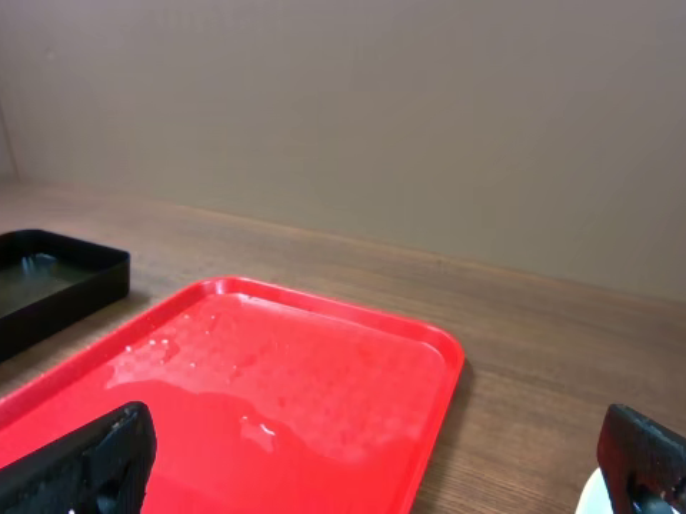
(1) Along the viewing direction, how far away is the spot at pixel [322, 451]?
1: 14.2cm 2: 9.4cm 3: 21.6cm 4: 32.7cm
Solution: 4
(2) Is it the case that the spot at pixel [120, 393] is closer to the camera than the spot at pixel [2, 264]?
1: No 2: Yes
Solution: 2
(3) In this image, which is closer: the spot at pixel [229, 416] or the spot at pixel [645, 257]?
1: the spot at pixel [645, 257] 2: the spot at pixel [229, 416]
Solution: 2
